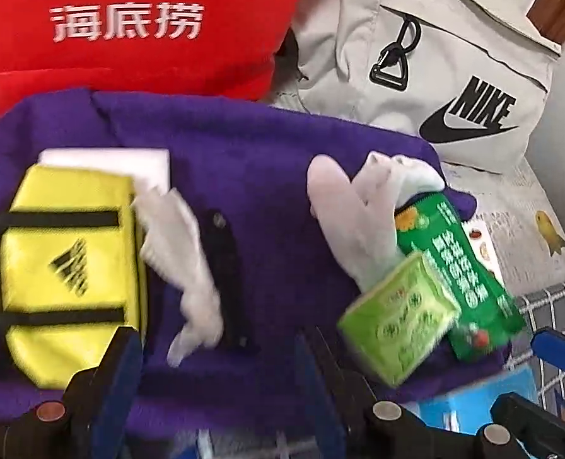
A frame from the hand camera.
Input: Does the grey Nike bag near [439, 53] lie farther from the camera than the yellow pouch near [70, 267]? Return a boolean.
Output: true
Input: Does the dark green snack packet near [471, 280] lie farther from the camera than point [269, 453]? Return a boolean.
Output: true
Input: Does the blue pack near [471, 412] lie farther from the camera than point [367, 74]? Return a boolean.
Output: false
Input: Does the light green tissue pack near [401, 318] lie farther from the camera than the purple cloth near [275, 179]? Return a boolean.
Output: false
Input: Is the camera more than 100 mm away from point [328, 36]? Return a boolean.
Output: true
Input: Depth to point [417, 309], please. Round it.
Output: approx. 23 cm
